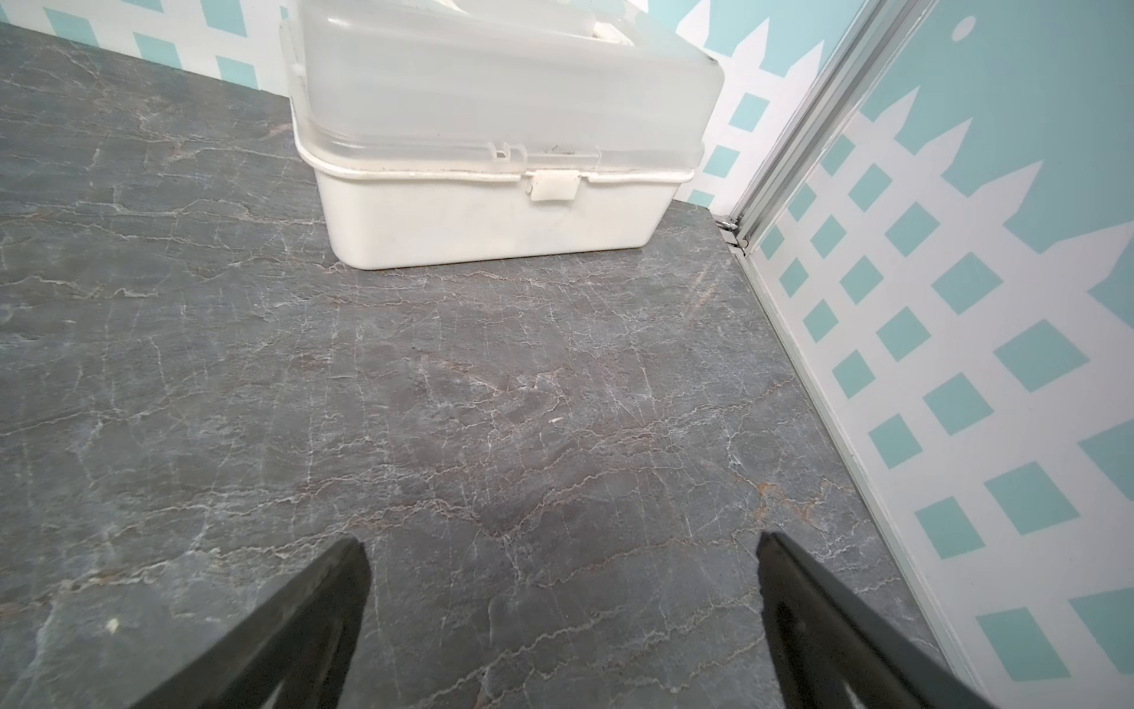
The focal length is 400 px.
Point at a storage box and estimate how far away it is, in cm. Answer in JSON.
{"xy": [502, 126], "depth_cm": 21.7}
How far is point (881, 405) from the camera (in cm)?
32.6
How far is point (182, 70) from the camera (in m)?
0.361
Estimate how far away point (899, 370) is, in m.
0.316
